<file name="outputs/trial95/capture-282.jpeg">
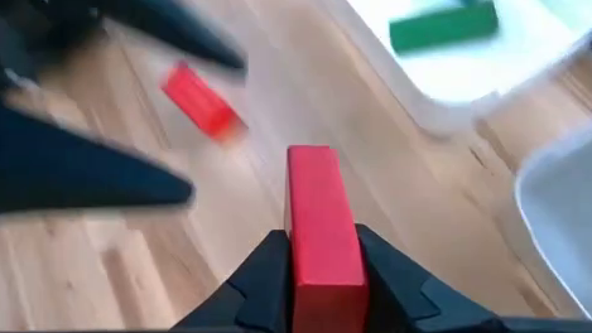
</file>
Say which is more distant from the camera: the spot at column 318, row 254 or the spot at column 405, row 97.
The spot at column 405, row 97.

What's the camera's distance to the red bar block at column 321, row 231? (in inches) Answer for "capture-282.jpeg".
Roughly 3.7 in.

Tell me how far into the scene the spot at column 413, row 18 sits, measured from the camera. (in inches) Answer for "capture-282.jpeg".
Roughly 12.5 in.

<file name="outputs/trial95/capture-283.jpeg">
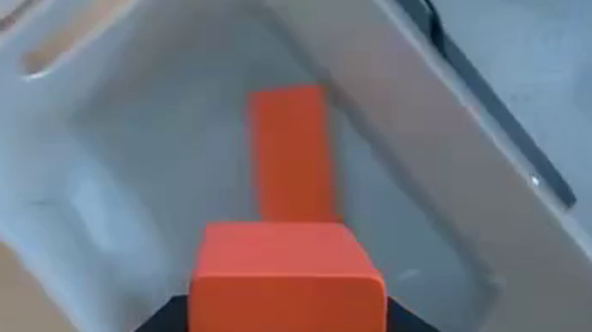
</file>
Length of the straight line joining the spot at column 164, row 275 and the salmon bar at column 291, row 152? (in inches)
Roughly 3.0 in.

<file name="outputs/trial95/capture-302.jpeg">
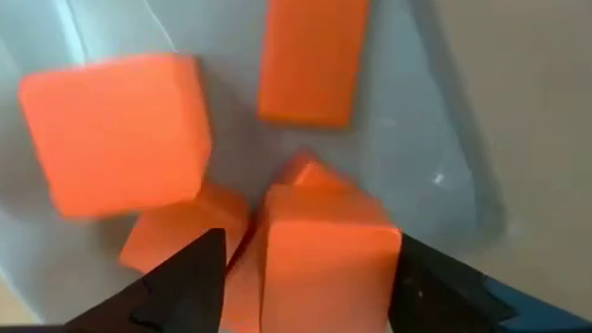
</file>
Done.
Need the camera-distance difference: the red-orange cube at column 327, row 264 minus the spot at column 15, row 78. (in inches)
Roughly -1.3 in.

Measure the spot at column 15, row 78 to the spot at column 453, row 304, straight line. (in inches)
Roughly 5.5 in.

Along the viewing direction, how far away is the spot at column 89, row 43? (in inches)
Roughly 4.9 in.

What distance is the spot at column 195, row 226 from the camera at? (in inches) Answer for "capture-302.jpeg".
Roughly 4.5 in.

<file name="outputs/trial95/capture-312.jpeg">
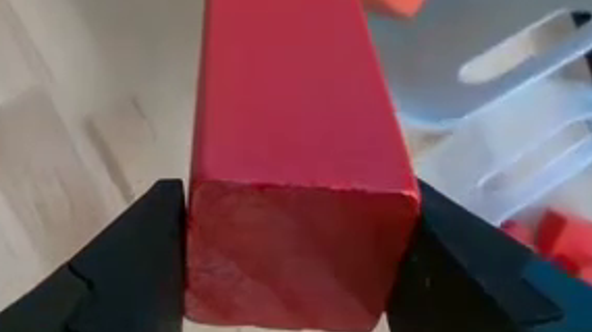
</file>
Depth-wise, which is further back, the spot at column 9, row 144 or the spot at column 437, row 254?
The spot at column 9, row 144.

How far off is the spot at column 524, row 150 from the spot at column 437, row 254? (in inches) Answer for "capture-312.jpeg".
Roughly 11.6 in.

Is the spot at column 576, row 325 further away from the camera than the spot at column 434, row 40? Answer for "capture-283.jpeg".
No.

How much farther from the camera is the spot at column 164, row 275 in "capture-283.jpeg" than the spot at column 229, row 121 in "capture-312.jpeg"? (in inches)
5.5 in.

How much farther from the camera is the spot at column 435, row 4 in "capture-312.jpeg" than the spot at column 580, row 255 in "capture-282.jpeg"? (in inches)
2.1 in.

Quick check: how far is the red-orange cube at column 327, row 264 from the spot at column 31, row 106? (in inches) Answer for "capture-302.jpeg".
Roughly 2.7 in.

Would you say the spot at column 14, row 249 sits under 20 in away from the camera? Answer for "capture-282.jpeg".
Yes.

